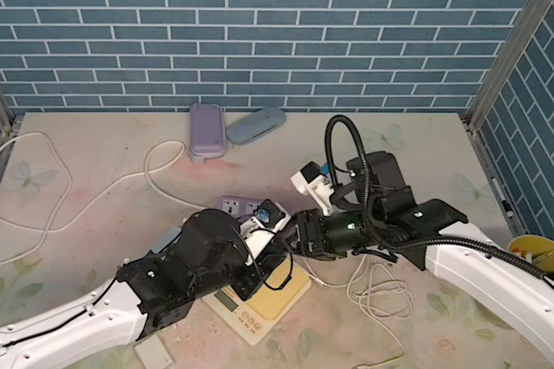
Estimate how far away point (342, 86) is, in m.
1.200
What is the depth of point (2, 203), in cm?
107.7
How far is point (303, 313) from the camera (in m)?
0.915
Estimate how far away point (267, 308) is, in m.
0.891
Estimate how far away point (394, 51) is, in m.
1.121
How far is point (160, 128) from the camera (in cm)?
122.4
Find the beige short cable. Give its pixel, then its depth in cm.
(397, 357), 85.6 cm
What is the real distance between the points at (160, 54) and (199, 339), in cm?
62.4
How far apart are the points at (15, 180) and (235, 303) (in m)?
0.576
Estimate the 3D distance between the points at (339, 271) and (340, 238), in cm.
29.1
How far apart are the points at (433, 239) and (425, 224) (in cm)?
2.6
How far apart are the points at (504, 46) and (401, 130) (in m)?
0.286
